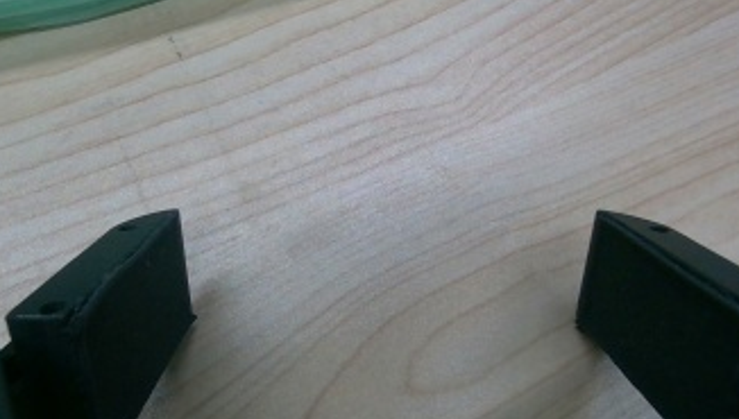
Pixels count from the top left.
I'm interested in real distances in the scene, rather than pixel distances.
Point (125, 166) lies at a distance from point (234, 417) of about 64 mm.
Looking through the camera, point (209, 268) is about 103 mm away.
The camera is separated from point (125, 166) by 114 mm.
